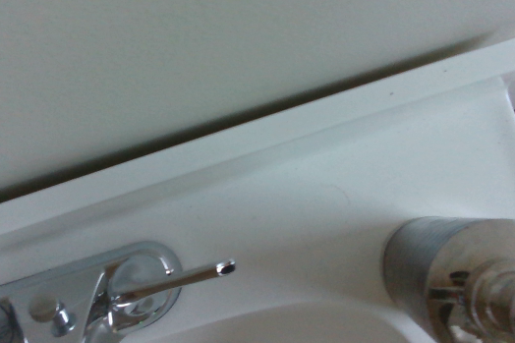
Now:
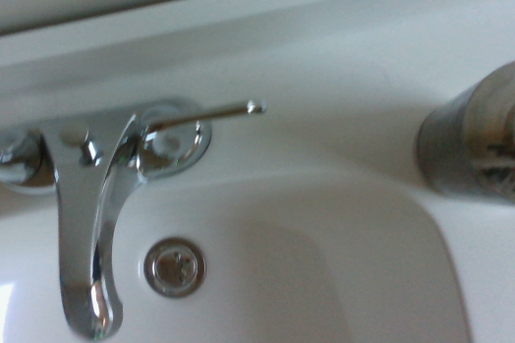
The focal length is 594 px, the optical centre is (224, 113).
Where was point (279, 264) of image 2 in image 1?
out of view
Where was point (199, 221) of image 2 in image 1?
out of view
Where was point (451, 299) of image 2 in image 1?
out of view
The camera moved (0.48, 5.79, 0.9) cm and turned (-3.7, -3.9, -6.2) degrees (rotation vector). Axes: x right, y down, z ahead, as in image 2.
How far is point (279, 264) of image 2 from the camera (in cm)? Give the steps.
Match in image 1: out of view, so can't triangulate
Depth by eye ~ 36.4 cm
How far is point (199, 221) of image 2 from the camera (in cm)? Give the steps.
Match in image 1: out of view, so can't triangulate
Depth by eye ~ 36.9 cm
